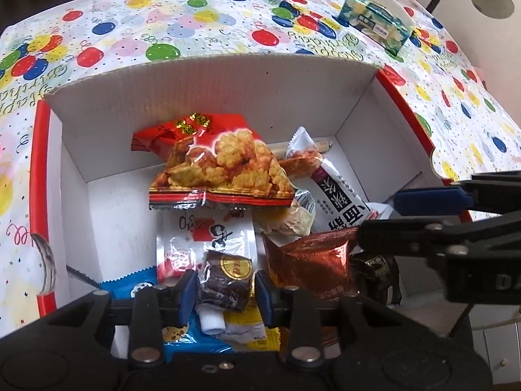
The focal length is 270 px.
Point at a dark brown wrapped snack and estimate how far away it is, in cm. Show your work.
Location: (227, 280)
Opposite edges: (222, 308), (232, 255)
Size in the image = √((232 − 222)² + (308 − 255)²) = 54 px
Real size ≈ 3.2 cm
Depth = focal length × real size ÷ size in the image = 270 × 3.2 ÷ 54 = 16.0 cm
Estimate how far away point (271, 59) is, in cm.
17.4
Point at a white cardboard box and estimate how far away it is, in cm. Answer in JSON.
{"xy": [232, 70], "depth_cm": 17.4}
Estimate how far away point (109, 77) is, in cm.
14.4
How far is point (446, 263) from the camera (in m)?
0.077
